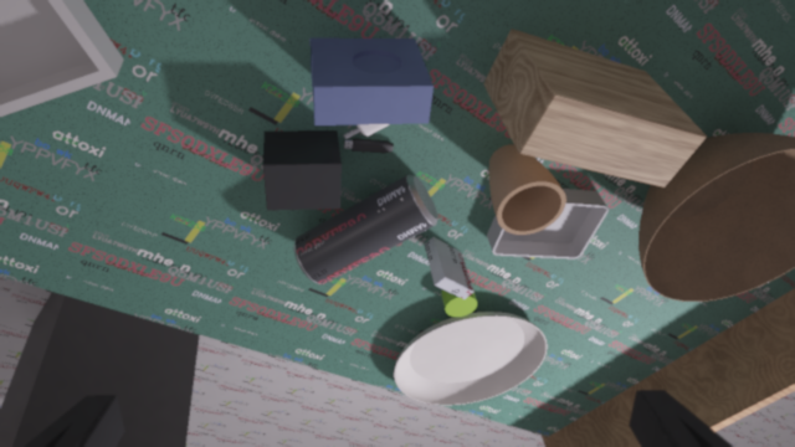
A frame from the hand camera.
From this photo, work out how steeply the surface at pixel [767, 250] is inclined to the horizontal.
about 66°
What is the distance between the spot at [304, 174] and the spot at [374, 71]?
about 104 millimeters
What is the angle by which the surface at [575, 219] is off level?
about 1°
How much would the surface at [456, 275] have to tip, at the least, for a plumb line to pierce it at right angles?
about 89°
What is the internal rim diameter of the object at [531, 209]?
about 53 millimeters
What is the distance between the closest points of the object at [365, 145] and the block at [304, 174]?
about 6 millimeters
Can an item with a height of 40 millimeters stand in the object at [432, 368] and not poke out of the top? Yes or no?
no
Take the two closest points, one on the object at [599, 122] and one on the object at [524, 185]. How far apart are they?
about 38 millimeters
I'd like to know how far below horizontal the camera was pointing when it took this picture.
about 46°
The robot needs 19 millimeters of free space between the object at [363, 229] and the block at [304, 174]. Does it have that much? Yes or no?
yes
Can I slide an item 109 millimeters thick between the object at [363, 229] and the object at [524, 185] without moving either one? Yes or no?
no
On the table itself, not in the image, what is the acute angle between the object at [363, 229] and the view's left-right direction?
about 31°
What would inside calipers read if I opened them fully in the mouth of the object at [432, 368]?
about 199 millimeters
